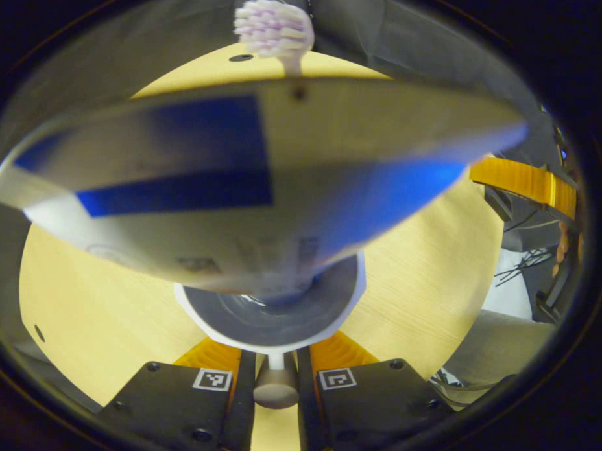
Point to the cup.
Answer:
[276,320]

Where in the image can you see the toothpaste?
(250,181)

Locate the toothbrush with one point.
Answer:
(273, 30)

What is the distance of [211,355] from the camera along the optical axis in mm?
75

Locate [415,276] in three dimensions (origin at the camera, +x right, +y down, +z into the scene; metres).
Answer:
(0.137, 0.066, 0.209)

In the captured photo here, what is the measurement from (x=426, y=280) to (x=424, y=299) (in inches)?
1.04

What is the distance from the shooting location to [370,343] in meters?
0.191

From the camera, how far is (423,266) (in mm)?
211

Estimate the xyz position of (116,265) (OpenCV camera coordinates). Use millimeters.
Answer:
(-276, 70, 212)

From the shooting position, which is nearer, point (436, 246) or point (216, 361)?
point (216, 361)

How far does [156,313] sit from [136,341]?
82 millimetres

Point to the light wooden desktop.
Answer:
[100, 304]

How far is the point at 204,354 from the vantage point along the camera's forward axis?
0.246ft

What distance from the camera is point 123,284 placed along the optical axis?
0.206m

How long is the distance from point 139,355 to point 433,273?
436mm

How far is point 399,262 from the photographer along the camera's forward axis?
8.33 inches

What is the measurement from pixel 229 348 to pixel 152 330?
0.723ft

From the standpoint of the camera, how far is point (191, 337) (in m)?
0.199

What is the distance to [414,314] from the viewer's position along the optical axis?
0.653 feet
